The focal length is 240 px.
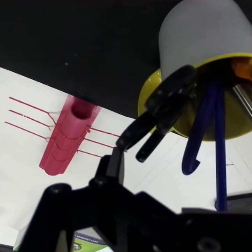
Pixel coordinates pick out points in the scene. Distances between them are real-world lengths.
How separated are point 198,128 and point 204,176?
10.60 inches

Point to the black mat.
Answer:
[26, 42]

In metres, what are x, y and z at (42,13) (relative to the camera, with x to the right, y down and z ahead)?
(-0.077, -0.105, 0.228)

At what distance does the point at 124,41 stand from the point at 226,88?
11.4 centimetres

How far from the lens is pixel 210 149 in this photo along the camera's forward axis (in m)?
0.354

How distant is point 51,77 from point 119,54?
0.087 m

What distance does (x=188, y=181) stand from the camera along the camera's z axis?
423 millimetres

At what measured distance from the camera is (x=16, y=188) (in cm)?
50.1

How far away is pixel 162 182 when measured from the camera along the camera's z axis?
17.06 inches

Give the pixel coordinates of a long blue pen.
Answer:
(220, 168)

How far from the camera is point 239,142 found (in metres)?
0.336

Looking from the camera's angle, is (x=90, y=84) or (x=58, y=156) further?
(x=58, y=156)

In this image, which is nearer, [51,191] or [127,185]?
[51,191]

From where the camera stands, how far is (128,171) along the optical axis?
418mm

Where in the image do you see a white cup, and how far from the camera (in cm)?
(212, 35), 15.3 cm

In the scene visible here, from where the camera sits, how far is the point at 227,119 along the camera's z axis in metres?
0.192

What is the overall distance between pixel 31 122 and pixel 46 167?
0.085 metres

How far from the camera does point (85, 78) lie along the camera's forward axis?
0.277 m

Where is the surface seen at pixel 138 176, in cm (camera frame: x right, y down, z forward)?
(2.3, 9.0, 42.7)

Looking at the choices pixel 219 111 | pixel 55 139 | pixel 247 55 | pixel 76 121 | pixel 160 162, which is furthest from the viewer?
pixel 160 162
